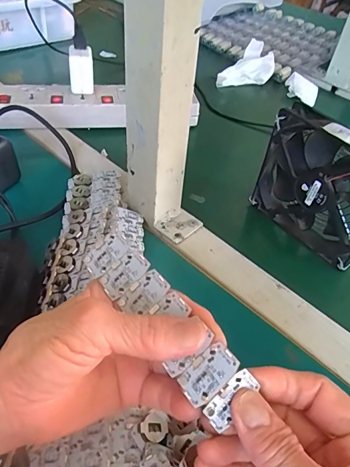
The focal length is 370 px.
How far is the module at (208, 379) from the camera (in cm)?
17.8
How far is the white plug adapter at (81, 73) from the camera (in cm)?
46.4
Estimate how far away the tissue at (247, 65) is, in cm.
60.9
